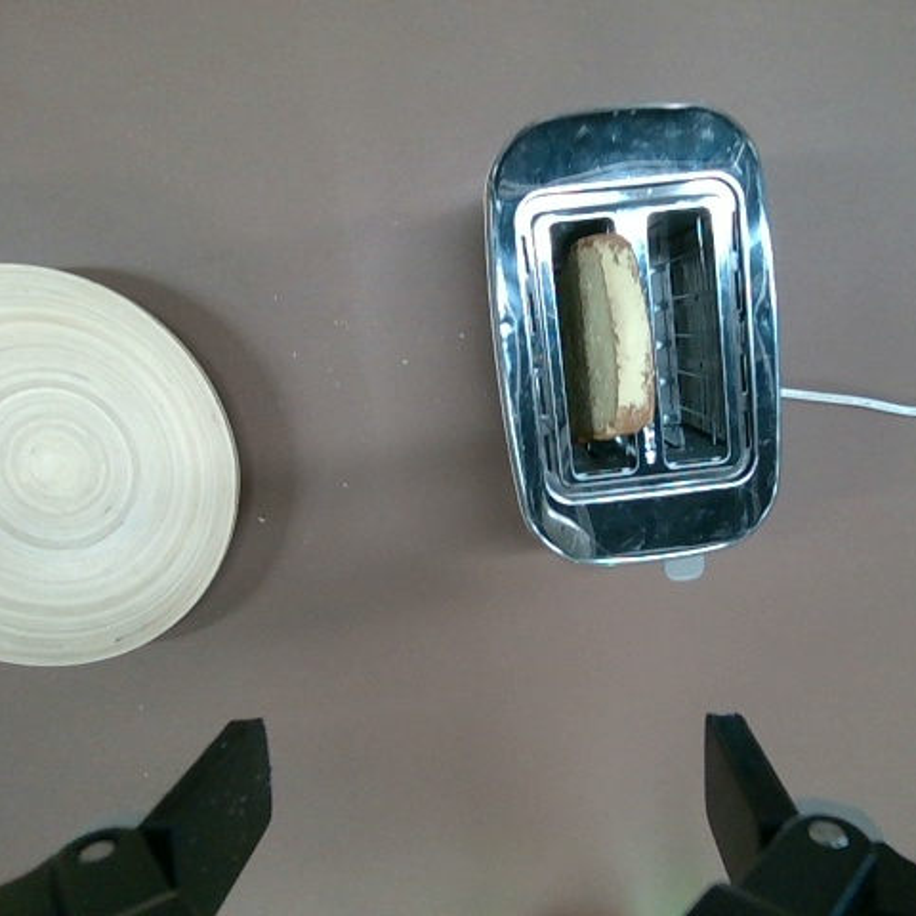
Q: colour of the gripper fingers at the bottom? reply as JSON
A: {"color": "black"}
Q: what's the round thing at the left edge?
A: a pale, wooden-looking plate
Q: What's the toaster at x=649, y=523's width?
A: 15.3 centimetres.
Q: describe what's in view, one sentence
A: A shiny metal toaster with a slice of bread in its left slot sits on a grey-brown surface, with a pale round plate to the left and two black gripper fingers at the bottom.
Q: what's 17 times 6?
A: 17 times 6 is 102.
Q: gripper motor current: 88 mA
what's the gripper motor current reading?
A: The gripper motor current is 88 mA.
